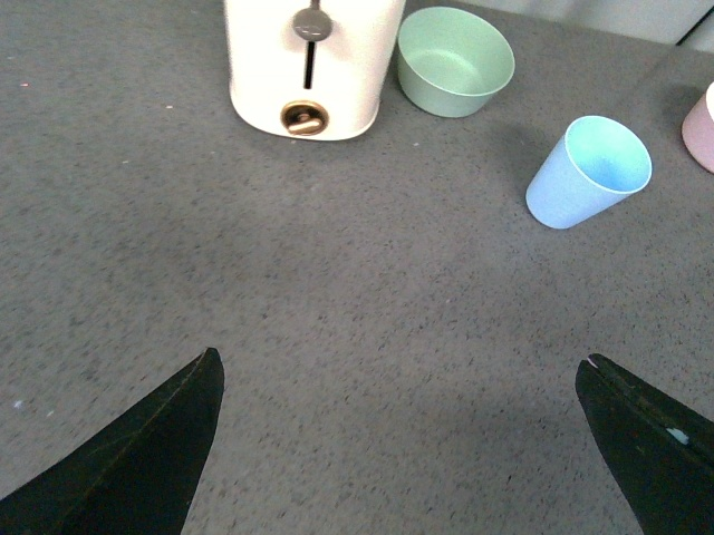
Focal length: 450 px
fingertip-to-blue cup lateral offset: 208 millimeters to the right
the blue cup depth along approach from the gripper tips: 314 millimeters
